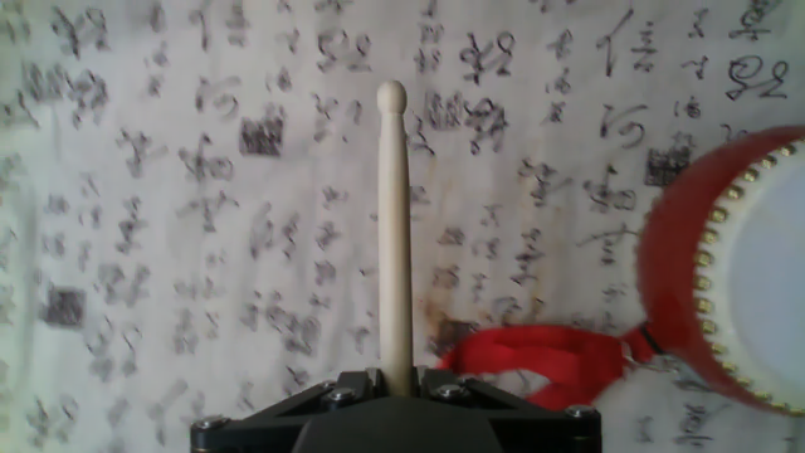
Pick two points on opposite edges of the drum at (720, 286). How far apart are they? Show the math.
Physical size ≈ 15.1 cm
Edges: (720, 149), (720, 391)
Size in the image = 391 − 149 = 242 px
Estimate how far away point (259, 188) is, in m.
0.433
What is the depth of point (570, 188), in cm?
43.0
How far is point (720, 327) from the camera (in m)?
0.320
